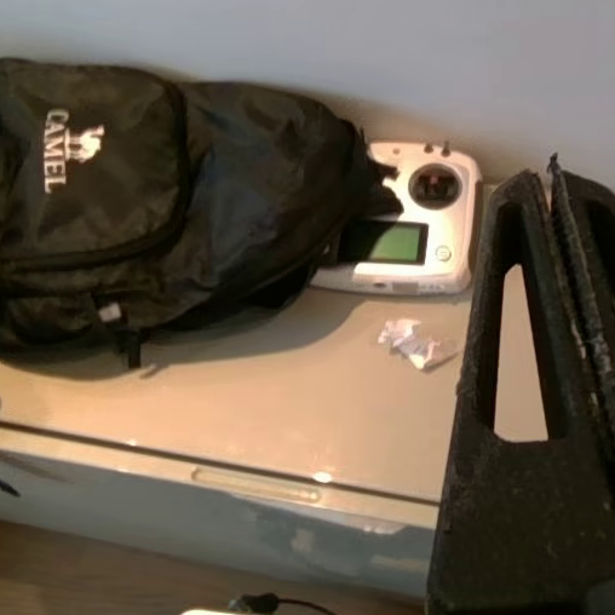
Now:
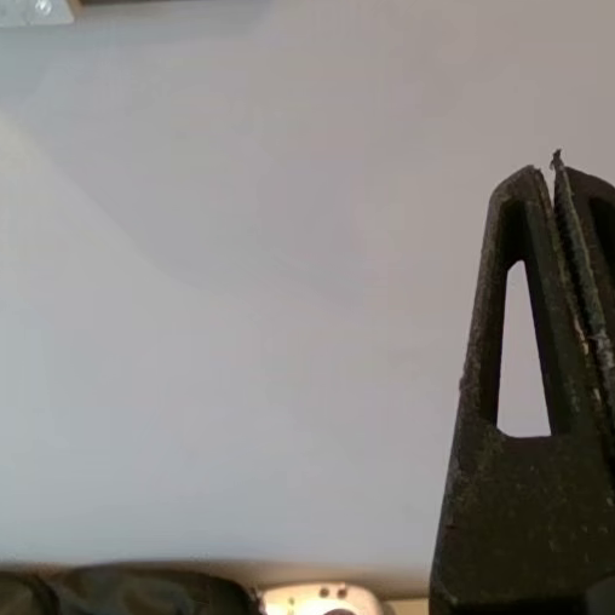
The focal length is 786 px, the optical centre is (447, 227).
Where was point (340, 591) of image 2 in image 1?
[443, 151]
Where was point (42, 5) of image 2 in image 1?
out of view
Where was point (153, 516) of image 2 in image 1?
[277, 16]
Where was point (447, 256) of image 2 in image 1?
out of view
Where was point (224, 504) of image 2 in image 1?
[345, 9]
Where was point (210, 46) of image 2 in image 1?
out of view
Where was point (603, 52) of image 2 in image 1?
out of view
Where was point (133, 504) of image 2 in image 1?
out of view
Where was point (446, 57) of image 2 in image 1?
out of view
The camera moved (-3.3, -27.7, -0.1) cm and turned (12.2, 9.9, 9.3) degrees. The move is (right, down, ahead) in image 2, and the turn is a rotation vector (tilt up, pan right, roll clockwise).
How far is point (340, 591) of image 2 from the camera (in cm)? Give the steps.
Match in image 1: (443, 151)
Lens distortion: small
Corrected for the turn = (443, 151) rotated by (-12.2, -9.9, -9.3) degrees = (307, 332)
Shift in y = 332 - 591 = -259 px
Pixels from centre = 332 - 227 = 105 px
Depth = (focal length * move down - pixels from centre * move ahead) / shift = (786 * (-27.7) - 105 * (-0.1)) / (-259) = (-21772.2 - (-10.5)) / (-259) = -21761.7 / (-259) = 84.0 cm
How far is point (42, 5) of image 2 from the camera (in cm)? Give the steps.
Match in image 1: out of view, so can't triangulate
Estimated depth ~ 35.7 cm
